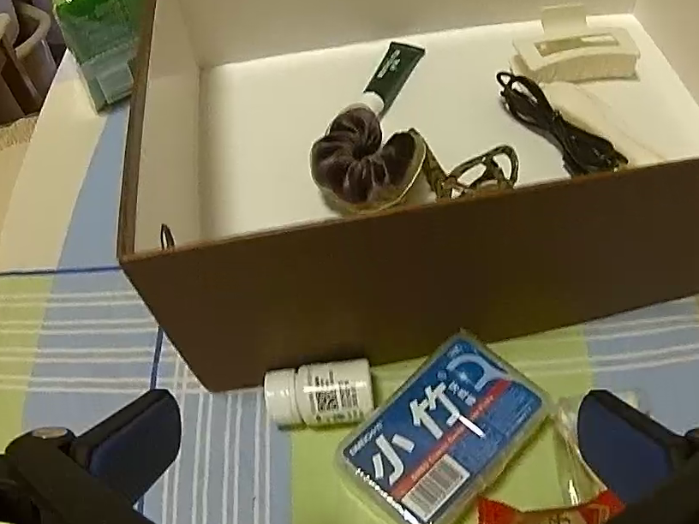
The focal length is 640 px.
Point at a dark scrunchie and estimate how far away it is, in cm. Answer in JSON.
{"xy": [351, 159], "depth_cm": 33.4}
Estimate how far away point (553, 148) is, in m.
0.38
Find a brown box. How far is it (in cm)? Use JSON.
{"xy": [505, 279], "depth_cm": 25.7}
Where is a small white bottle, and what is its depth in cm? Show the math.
Location: (317, 395)
Edges: (265, 402), (372, 391)
Size in pixels = √((372 - 265)² + (402 - 391)²) = 108 px
True size ≈ 4.8 cm
Depth = focal length × true size / size in pixels = 640 × 4.8 / 108 = 28.4 cm
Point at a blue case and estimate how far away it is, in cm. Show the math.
Location: (445, 437)
Edges: (396, 391), (494, 482)
Size in pixels = √((494 - 396)² + (482 - 391)²) = 134 px
True size ≈ 5.6 cm
Depth = focal length × true size / size in pixels = 640 × 5.6 / 134 = 26.7 cm
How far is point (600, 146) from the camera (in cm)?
34.9
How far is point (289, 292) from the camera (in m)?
0.23
